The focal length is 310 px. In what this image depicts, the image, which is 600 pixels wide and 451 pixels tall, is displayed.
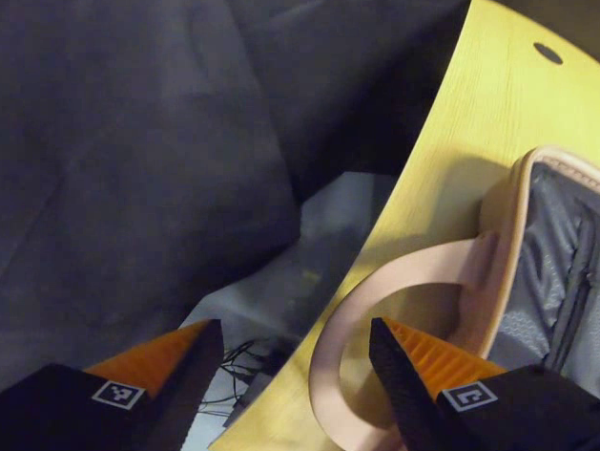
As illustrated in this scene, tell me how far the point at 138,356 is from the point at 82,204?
0.977 ft

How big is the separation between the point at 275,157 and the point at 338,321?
1.382ft

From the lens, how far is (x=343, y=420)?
5.23 inches

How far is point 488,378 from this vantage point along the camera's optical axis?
0.075 metres

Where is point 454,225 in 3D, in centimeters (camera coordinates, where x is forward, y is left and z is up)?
(20.9, -11.3, -0.2)

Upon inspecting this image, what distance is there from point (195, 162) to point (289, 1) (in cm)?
30.7

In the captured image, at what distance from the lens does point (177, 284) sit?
0.547 meters

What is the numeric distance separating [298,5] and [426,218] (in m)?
0.403

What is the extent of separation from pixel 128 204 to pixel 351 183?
761mm

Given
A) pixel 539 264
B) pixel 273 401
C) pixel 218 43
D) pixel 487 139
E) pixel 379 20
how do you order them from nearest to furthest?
pixel 539 264, pixel 273 401, pixel 487 139, pixel 218 43, pixel 379 20

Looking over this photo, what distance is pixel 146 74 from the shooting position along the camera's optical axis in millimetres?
274

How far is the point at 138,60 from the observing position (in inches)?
10.08

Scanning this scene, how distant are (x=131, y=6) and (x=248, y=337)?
920mm

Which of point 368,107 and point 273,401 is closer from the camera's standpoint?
point 273,401

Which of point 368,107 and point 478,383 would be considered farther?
point 368,107

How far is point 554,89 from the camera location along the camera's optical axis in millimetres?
262

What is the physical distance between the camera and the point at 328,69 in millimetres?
496

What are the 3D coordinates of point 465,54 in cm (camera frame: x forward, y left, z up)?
(27.8, -20.0, 22.5)

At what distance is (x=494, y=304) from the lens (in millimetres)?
126

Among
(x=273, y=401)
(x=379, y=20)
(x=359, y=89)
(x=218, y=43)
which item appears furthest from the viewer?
(x=359, y=89)

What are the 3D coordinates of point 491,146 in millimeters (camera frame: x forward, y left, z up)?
(233, -174, 75)

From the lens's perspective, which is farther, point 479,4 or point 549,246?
point 479,4

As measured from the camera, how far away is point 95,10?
0.584 ft
